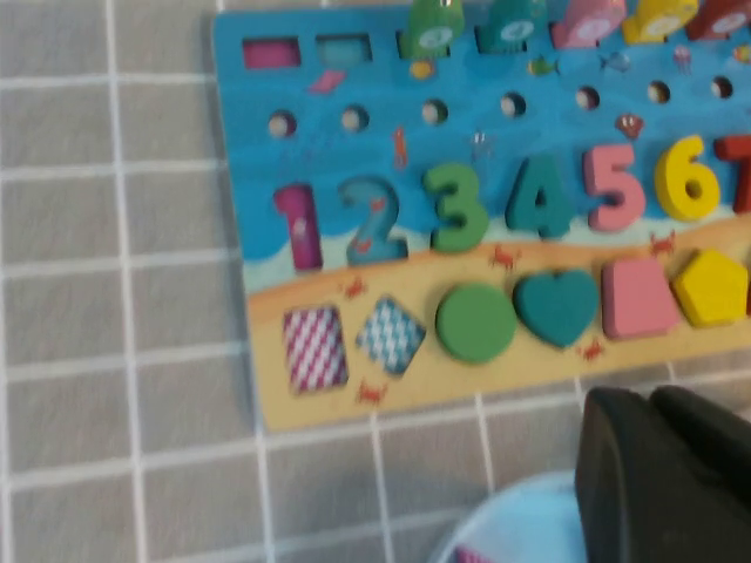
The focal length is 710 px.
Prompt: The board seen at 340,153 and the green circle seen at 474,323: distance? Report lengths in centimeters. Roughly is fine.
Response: about 10 centimeters

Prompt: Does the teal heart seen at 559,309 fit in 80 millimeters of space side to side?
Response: yes

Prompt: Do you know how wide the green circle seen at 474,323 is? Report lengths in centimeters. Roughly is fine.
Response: about 3 centimeters

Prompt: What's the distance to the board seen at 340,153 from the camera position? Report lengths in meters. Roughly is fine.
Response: about 0.32 meters

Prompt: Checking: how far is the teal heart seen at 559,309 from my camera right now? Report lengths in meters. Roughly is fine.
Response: about 0.31 meters

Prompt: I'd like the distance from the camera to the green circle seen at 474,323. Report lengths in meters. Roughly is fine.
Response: about 0.31 meters

